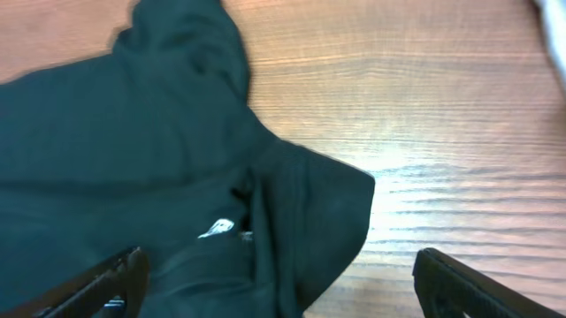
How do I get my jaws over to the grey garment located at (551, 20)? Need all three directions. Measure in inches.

right: 8 / up: 3 / forward: 7

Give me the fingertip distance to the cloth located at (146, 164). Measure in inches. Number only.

9

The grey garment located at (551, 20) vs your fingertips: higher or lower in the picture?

higher

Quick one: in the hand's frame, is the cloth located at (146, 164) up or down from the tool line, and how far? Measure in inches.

down: 2

